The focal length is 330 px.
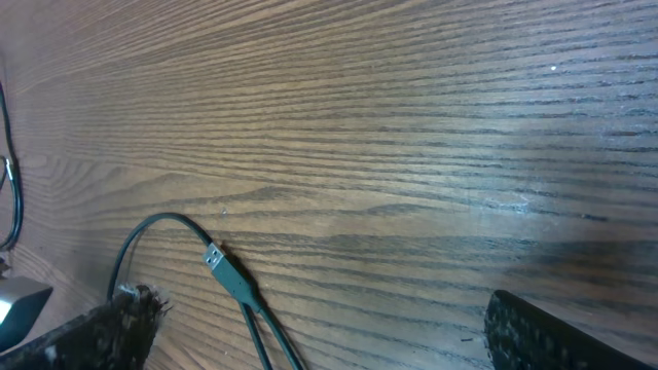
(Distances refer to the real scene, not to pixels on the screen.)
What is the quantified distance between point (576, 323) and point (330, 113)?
12.4cm

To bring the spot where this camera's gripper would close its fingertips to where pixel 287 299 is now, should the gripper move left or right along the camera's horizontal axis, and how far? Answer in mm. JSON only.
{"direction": "left", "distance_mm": 20}

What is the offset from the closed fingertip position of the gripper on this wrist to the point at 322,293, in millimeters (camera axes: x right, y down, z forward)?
(-2, 19, 69)

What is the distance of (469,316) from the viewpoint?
12.5cm

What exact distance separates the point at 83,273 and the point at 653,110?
423 mm

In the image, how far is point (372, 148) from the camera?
0.485ft

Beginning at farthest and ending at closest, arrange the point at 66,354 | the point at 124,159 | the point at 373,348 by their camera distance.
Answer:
the point at 124,159 > the point at 373,348 > the point at 66,354

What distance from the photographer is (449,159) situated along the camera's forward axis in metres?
0.13

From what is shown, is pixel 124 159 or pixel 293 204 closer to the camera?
pixel 293 204

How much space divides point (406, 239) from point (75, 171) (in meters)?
0.36

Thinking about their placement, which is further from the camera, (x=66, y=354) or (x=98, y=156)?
(x=98, y=156)

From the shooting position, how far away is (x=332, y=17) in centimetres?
16.0

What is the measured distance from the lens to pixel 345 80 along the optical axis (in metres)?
0.15

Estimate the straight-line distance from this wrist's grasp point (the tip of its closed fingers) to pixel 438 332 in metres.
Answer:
0.06

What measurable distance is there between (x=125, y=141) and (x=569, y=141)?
30.1 cm

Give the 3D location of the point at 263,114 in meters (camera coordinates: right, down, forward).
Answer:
(-0.035, -0.038, 0.186)

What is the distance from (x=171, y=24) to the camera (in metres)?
0.24

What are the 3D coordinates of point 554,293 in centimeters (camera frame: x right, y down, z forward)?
(7.6, 3.7, 11.0)

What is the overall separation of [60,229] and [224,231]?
0.925ft

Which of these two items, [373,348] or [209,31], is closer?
[373,348]

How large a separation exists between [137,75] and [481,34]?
257 millimetres

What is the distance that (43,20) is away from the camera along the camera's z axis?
397mm

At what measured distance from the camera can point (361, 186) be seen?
15.1cm

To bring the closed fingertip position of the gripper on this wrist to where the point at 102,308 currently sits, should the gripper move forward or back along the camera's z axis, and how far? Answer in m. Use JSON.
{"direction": "back", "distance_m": 0.020}

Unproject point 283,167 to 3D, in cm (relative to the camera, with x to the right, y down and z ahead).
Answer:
(-2.3, -0.9, 17.8)

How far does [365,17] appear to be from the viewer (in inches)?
5.90

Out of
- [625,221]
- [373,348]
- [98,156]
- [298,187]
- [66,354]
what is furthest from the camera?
[98,156]
